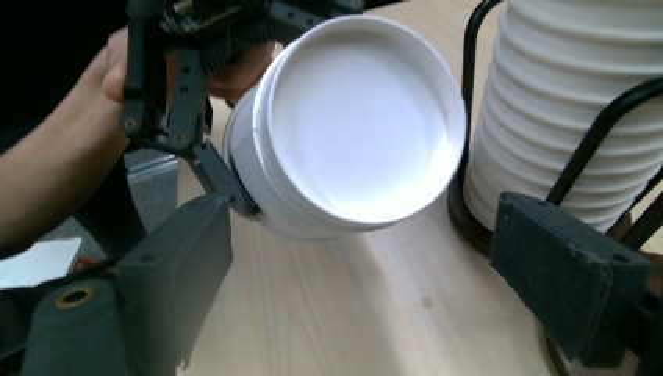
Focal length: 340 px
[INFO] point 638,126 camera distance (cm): 13.1
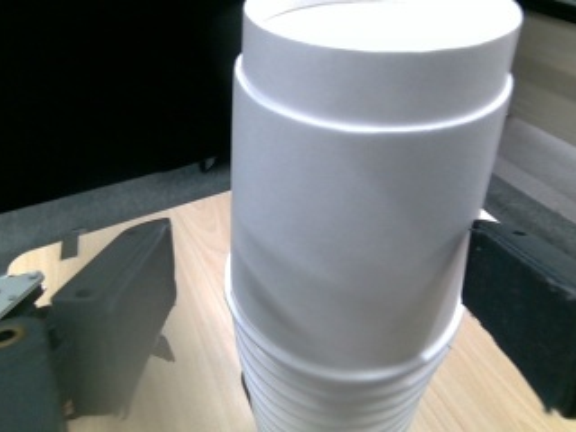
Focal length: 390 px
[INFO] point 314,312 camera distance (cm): 11.3
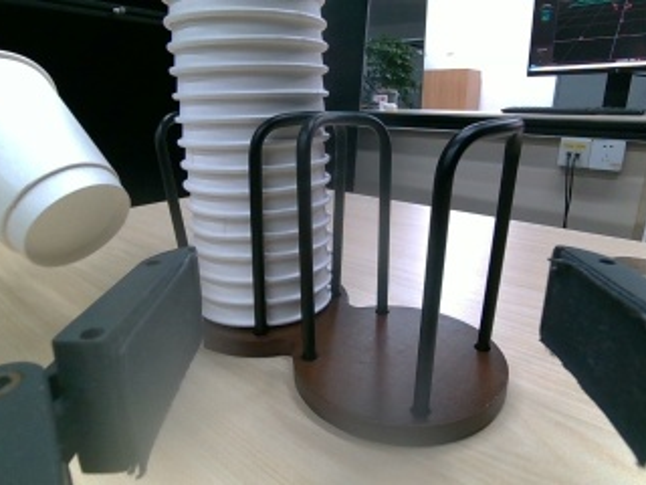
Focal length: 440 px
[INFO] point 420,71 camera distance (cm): 441.1
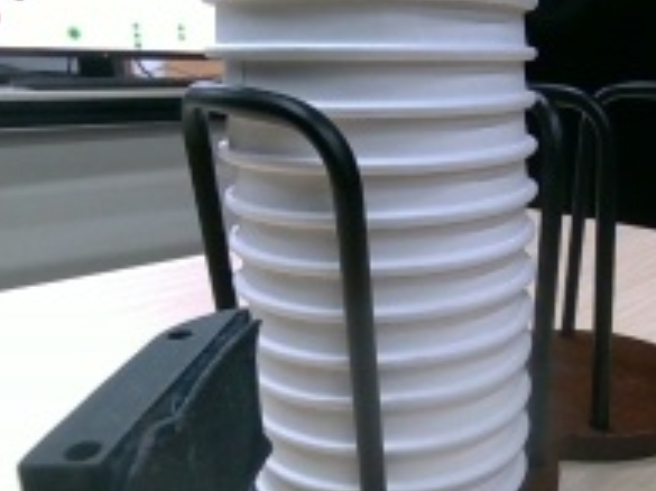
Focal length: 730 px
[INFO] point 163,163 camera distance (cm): 158.2
